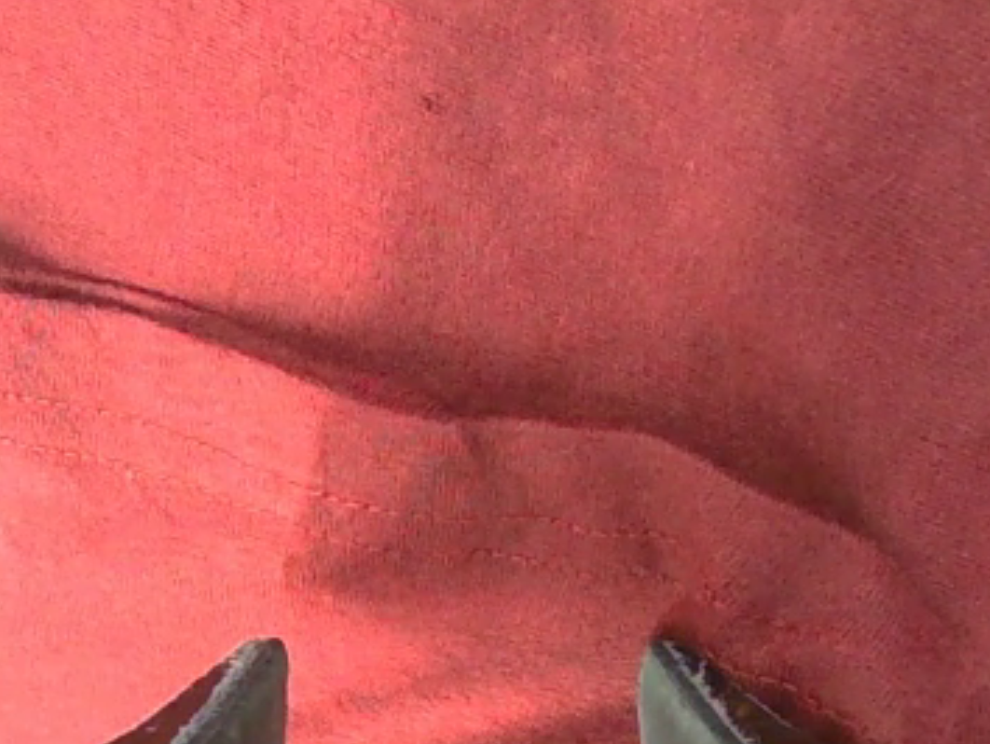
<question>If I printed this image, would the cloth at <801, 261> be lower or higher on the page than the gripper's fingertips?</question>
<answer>Higher</answer>
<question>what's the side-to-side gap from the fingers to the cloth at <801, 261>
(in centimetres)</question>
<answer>Right 3.9 centimetres</answer>
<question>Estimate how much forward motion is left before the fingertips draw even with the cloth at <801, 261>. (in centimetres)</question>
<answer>Approximately 2.0 centimetres</answer>
